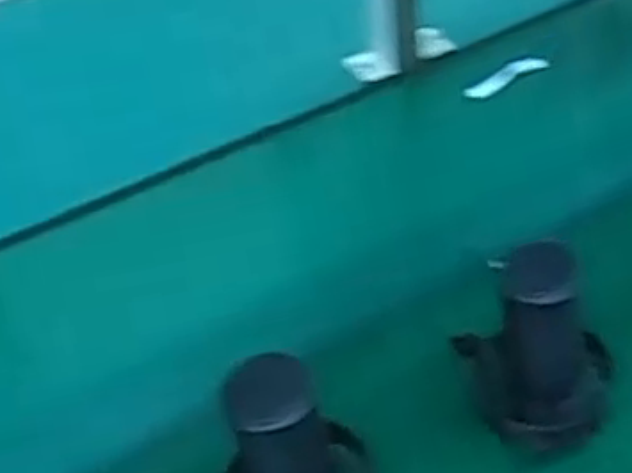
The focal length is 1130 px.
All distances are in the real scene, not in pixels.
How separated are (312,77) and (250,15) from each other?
0.265 feet

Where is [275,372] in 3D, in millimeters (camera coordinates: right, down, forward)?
(-22, 77, 650)

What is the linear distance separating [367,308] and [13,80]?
1.190 ft

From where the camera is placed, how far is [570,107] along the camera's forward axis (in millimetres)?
1015

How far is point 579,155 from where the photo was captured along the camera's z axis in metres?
1.006

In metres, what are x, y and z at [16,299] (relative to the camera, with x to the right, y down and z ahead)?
(-0.248, 0.053, 0.996)

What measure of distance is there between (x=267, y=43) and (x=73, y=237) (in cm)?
25.1

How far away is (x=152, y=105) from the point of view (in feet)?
3.473

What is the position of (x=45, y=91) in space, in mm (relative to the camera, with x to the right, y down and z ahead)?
(-232, -126, 1027)

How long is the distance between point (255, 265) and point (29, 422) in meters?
0.231

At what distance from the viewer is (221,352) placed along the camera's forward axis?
3.365 ft

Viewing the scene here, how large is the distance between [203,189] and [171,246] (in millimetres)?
61

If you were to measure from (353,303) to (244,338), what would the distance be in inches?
4.00

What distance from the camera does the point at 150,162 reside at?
1058mm

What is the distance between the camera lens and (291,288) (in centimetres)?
104.5

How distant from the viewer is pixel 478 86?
41.87 inches

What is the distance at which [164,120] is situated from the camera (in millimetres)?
1062

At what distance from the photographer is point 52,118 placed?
1029 millimetres
